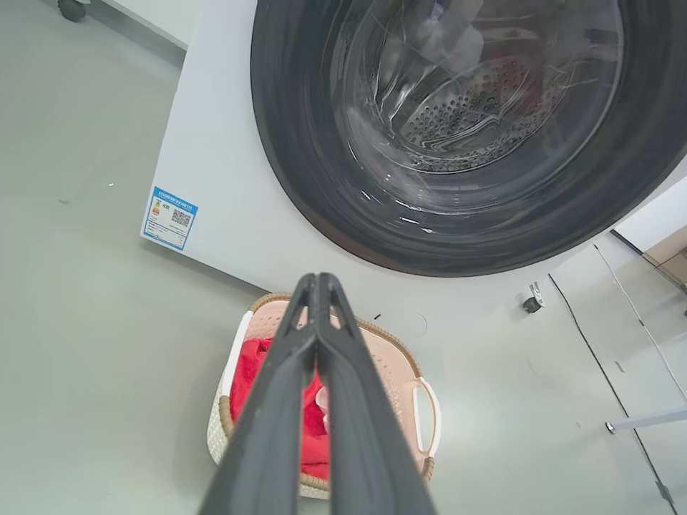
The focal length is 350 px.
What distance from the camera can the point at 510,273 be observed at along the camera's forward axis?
55.4 cm

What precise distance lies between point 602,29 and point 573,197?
7.03 inches

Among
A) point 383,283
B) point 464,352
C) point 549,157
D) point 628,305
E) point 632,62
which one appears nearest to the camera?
point 632,62

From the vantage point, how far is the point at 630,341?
172.8 centimetres

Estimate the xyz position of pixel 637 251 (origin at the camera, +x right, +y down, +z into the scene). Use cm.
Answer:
(300.0, -6.1, 368.2)

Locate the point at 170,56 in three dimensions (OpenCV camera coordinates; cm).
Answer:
(-53.6, -62.8, 104.9)

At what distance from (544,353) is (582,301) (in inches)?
29.10

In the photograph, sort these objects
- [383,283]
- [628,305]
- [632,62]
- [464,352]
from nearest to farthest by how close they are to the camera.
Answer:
[632,62] < [383,283] < [464,352] < [628,305]

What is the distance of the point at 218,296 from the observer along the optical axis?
0.595 metres

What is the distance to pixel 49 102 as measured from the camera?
2.166ft

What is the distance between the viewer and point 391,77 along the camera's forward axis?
42.2cm

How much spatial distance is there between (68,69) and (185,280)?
0.636 metres

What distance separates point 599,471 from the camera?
35.26 inches

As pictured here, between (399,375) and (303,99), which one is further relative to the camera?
(399,375)

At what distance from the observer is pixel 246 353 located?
0.467 m

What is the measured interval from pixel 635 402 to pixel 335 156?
1541 millimetres

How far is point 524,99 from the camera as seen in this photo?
42.8cm

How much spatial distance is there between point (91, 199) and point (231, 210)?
0.943 ft

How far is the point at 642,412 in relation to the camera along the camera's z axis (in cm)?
127.8

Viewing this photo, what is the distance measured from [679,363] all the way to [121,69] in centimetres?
292.0

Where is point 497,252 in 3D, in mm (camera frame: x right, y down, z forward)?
(212, -7, 498)

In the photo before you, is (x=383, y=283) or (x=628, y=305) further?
(x=628, y=305)
